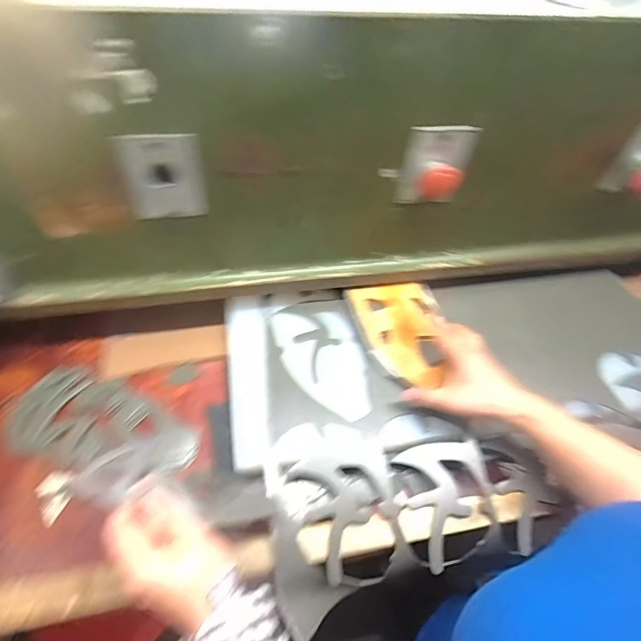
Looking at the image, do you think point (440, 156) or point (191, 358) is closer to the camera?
point (440, 156)

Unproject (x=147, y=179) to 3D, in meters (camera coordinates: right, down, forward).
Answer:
(-0.165, -0.134, 0.386)

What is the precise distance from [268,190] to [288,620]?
441 mm

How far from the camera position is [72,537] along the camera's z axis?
456mm

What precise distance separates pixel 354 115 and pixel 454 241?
0.24m

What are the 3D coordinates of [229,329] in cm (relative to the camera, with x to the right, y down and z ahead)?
(-12.3, 1.2, 54.7)

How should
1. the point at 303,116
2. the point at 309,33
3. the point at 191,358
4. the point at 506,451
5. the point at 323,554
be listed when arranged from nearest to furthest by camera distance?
the point at 309,33, the point at 303,116, the point at 323,554, the point at 506,451, the point at 191,358

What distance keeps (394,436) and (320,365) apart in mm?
125

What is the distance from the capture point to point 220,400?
0.52 meters

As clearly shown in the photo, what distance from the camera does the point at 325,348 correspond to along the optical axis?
530mm

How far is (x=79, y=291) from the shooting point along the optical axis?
47.5 centimetres

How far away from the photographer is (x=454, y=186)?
1.459ft

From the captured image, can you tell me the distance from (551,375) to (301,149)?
426mm

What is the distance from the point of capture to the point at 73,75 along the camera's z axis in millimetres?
306

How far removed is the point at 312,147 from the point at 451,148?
0.484 ft

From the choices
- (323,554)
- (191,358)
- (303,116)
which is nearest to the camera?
(303,116)

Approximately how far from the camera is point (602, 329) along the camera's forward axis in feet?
1.97

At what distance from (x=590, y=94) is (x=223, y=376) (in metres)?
0.51

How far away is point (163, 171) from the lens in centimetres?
38.4

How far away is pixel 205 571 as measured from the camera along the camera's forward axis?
0.31m

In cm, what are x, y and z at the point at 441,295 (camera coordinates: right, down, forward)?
(16.9, -3.4, 56.6)

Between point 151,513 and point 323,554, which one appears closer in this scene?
point 151,513

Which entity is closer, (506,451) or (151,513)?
(151,513)
